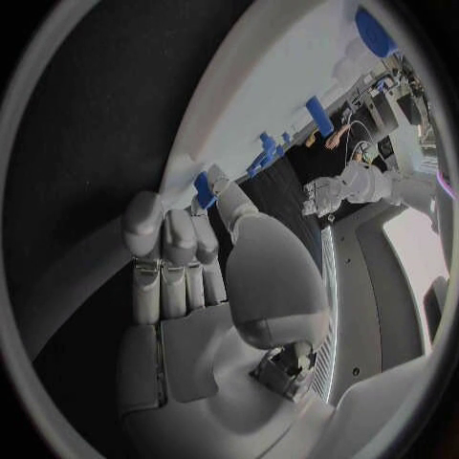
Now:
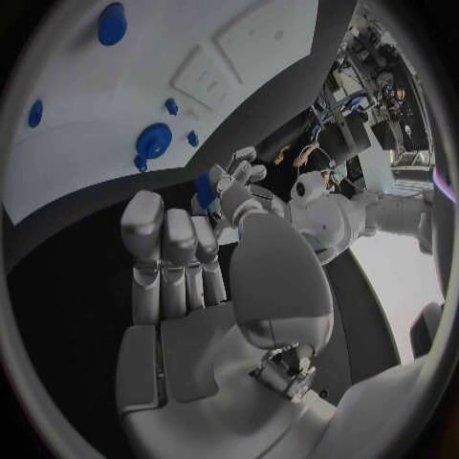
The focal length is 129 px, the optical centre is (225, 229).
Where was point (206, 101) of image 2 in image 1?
[297, 128]
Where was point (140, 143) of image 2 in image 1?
[261, 159]
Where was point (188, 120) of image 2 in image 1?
[282, 139]
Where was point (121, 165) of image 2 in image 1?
[239, 172]
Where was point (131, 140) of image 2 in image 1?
[255, 155]
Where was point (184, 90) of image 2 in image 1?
[295, 126]
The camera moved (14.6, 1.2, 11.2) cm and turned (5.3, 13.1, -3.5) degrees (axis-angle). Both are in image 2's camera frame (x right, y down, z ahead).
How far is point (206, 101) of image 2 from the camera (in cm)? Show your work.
In image 1: (297, 128)
Lens distortion: too large to triangulate
Depth by eye ≈ 16.5 cm
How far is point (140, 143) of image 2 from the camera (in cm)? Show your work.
In image 1: (261, 159)
Lens distortion: too large to triangulate
Depth by eye ≈ 14.7 cm
